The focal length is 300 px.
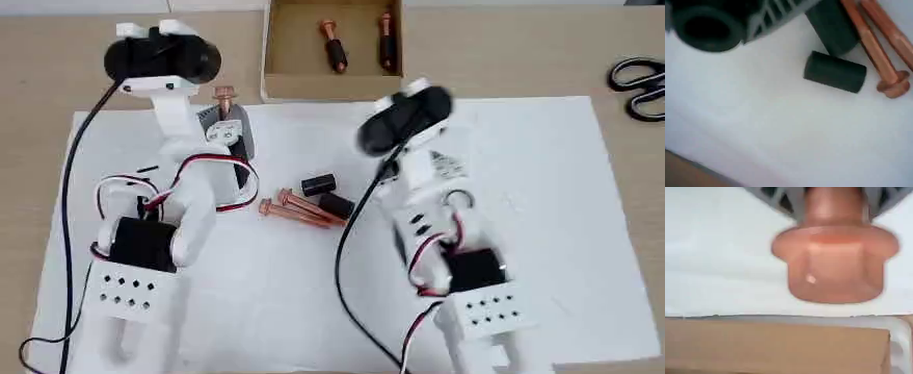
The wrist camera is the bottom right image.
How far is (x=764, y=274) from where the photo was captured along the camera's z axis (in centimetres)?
28.0

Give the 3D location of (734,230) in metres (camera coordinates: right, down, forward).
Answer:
(-0.050, -0.046, 0.272)

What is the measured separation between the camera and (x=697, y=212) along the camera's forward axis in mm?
269

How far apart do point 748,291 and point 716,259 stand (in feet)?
0.138

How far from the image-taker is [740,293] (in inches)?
10.95

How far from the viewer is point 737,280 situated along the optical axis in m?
0.279

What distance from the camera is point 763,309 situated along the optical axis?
0.281 metres

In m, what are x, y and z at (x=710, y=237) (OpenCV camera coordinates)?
(-0.072, -0.040, 0.273)

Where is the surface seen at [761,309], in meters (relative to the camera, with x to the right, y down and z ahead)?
(-0.026, 0.027, 0.281)

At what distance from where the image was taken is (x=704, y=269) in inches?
10.75

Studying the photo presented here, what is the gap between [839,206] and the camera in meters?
0.083

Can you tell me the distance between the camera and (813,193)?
8.5cm

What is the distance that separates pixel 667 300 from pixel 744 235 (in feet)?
0.309

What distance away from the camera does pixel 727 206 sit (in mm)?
267
